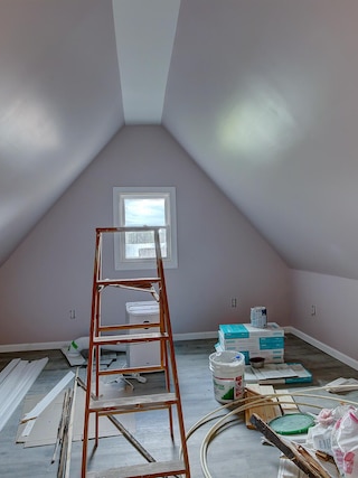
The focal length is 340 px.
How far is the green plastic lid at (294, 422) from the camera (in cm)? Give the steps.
Opposite edges: (268, 425), (314, 420)
True size ≈ 32.3 cm
Size in pixels = √((314 - 268)² + (425 - 420)²) = 46 px
Distance = focal length × true size / size in pixels = 340 × 32.3 / 46 = 238.7 cm
